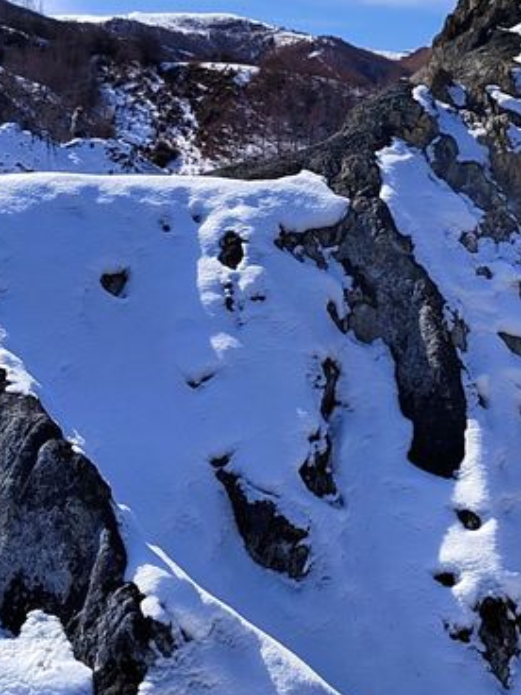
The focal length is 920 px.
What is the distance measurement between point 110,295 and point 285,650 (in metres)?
8.12

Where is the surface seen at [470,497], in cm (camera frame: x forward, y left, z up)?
(1848, -413, -285)

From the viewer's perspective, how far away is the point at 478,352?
21.0 metres

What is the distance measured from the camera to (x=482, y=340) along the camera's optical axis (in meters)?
21.3

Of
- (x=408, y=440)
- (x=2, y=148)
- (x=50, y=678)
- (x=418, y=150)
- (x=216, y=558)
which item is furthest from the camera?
(x=2, y=148)

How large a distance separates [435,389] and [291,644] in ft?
21.0

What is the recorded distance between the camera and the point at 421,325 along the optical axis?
20.8 meters

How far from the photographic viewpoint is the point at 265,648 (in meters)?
14.0

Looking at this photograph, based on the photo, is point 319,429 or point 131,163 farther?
point 131,163

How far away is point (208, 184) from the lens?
21.5 metres

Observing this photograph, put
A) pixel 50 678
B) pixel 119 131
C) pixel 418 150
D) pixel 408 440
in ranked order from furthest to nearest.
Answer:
pixel 119 131
pixel 418 150
pixel 408 440
pixel 50 678

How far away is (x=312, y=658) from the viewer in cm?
1598

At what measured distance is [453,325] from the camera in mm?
21091

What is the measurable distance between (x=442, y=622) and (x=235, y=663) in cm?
472

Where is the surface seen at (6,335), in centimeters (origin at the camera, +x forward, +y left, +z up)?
(1715, 449, 30)

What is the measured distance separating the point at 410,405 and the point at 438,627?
4.74 m

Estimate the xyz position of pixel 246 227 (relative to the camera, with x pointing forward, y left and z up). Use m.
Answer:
(20.65, 0.31, 2.71)

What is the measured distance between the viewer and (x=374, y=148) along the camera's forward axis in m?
24.6

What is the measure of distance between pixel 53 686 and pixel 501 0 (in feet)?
176

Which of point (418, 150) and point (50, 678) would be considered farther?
point (418, 150)

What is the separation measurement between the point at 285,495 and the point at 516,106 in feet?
67.6

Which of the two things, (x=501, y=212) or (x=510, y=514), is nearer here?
(x=510, y=514)

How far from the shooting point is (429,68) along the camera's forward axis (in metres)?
32.7
